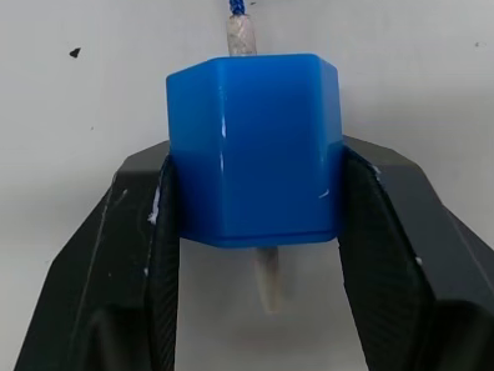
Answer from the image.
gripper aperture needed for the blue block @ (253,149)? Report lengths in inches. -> About 1.2 in.
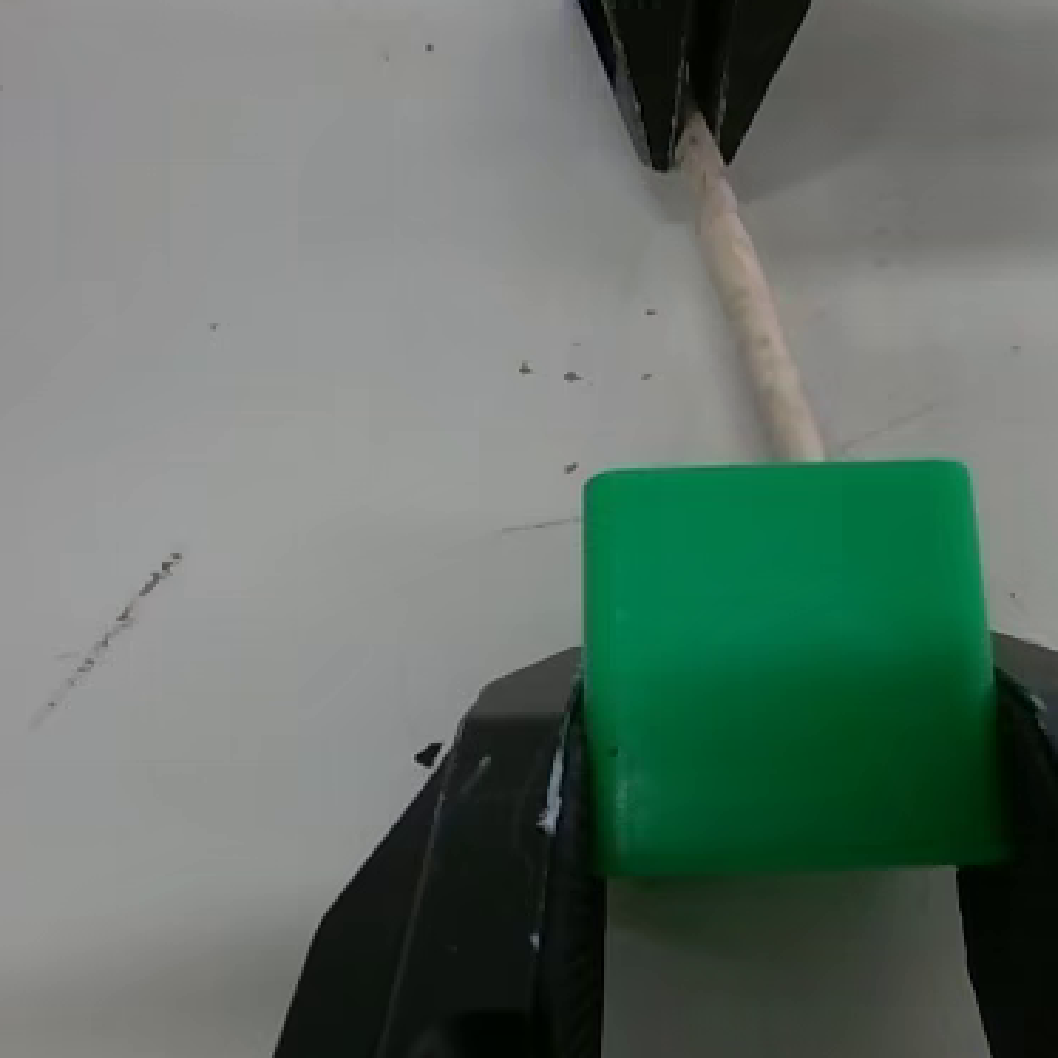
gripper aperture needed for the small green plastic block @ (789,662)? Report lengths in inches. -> About 1.1 in.
